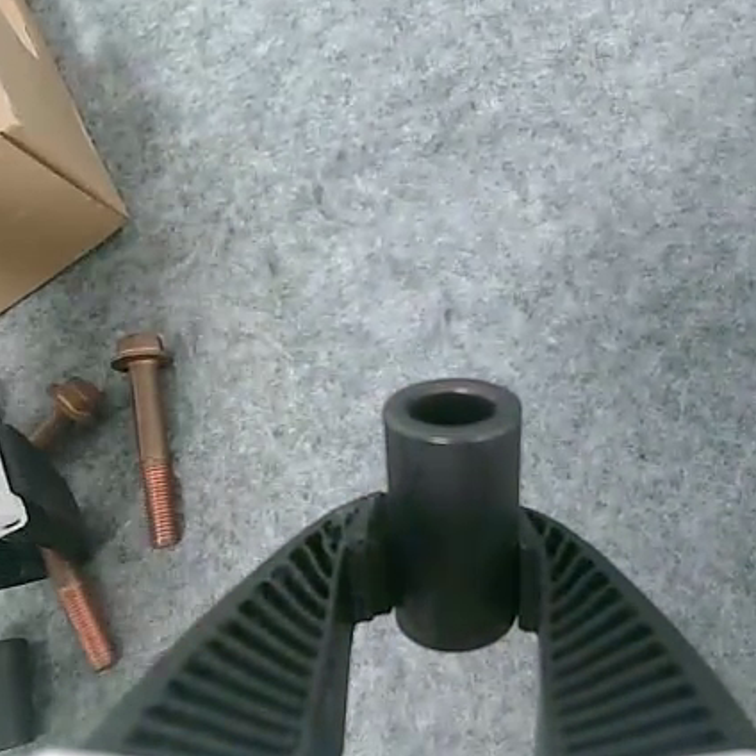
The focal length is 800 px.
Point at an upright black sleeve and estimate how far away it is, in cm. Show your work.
Location: (450, 501)
Edge pixels: (451, 378), (451, 651)
Size in the image = 651 - 378 = 273 px
Actual size ≈ 4.3 cm
Depth = focal length · actual size / size in the image = 800 · 4.3 / 273 = 12.6 cm
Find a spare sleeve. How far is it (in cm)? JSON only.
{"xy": [0, 692], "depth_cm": 26.1}
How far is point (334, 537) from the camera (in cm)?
12.1
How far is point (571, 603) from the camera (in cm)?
10.7
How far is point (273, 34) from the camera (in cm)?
32.4
